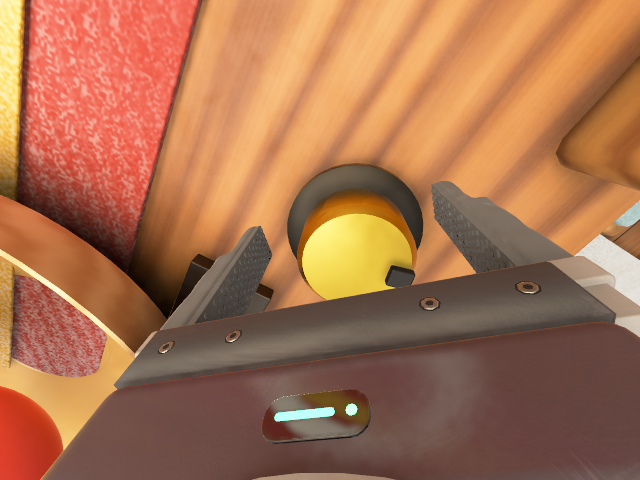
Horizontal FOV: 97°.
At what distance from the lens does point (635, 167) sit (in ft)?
0.561

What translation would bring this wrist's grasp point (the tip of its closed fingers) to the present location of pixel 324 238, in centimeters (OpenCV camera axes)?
(-1.3, 1.0, 2.6)

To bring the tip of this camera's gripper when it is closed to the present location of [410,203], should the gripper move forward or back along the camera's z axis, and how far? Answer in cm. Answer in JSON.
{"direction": "forward", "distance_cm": 6.4}

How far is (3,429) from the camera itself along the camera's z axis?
211mm

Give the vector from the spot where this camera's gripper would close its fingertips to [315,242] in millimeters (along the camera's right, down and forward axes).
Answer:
(-20, 13, 28)

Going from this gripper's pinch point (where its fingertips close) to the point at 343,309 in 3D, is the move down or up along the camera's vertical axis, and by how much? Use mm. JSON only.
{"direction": "down", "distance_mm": 29}

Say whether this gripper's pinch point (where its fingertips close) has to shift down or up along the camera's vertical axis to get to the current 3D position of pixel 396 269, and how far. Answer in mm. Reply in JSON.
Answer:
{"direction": "down", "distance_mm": 33}

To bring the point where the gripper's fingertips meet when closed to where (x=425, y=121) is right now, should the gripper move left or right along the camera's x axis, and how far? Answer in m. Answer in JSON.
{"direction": "right", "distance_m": 0.070}

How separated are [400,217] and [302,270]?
0.284ft

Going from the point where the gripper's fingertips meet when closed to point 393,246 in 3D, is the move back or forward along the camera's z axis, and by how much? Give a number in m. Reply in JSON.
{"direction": "forward", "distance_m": 0.024}

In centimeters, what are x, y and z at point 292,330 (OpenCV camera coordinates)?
(-0.7, 2.3, 7.0)

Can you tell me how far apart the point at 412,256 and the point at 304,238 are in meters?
0.083

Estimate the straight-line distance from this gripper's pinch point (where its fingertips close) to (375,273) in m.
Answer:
0.059

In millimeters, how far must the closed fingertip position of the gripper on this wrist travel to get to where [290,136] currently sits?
107

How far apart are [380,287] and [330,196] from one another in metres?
0.085

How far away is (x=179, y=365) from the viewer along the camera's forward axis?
71 mm

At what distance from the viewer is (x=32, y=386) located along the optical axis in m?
0.411

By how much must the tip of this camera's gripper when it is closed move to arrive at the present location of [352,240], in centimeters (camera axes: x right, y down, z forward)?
(0.7, 1.2, 2.5)

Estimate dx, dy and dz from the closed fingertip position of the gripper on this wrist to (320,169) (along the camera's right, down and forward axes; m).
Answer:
(-0.016, -0.052, 0.071)

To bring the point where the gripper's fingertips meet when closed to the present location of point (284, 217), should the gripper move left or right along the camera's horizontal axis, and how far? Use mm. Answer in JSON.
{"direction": "left", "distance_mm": 52}
